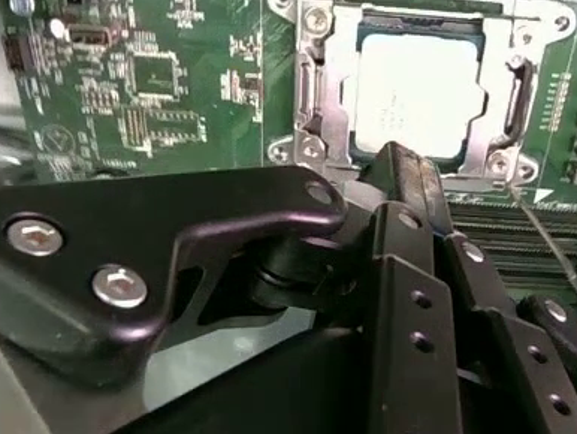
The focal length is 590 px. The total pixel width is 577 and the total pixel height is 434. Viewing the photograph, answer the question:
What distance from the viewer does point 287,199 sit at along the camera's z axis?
109 mm

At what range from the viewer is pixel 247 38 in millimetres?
207

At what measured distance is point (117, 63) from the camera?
218mm

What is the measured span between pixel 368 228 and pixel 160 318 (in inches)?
2.28

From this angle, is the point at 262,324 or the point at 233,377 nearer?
the point at 233,377

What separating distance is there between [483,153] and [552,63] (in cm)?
3.9

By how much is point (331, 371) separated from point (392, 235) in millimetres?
38

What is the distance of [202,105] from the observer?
222mm

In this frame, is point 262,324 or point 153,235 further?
point 262,324

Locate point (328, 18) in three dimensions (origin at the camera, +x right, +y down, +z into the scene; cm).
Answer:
(1.3, -6.5, 19.3)

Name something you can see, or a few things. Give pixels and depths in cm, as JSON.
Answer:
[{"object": "cpu", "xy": [417, 95], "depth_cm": 20.1}]

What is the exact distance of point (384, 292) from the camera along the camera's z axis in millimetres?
92

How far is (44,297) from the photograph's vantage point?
0.233ft

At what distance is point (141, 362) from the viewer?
7.8 centimetres

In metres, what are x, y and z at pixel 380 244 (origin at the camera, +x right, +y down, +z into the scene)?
(0.017, 0.005, 0.109)

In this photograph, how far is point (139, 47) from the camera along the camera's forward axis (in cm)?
21.4

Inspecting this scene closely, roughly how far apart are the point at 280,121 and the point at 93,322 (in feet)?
0.523

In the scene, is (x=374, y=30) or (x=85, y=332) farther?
(x=374, y=30)
